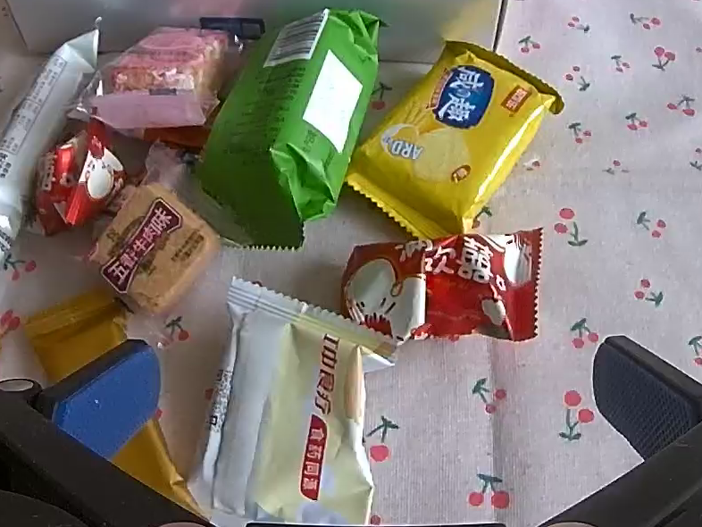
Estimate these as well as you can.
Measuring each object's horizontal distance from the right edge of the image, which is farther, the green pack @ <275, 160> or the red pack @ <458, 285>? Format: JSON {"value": "the green pack"}
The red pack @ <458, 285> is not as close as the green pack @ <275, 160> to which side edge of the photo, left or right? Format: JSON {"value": "left"}
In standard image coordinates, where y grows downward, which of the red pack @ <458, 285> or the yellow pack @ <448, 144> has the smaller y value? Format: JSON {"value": "the yellow pack"}
